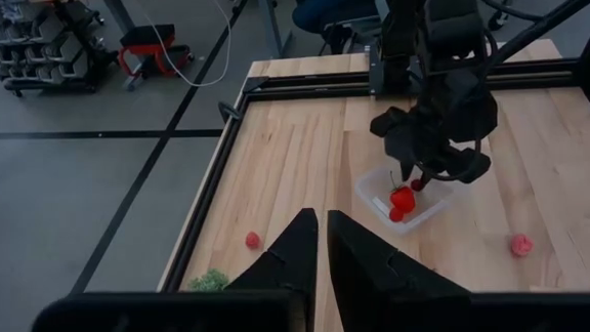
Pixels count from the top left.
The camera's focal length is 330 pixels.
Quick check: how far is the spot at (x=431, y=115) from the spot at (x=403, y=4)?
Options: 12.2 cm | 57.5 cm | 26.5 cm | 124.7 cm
26.5 cm
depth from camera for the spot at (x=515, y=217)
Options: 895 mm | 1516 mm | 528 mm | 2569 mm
528 mm
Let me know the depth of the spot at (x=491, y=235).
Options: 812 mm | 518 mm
518 mm
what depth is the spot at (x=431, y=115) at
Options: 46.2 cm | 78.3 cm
46.2 cm
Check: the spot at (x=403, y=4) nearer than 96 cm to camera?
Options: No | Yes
Yes
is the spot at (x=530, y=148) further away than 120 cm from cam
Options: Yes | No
No
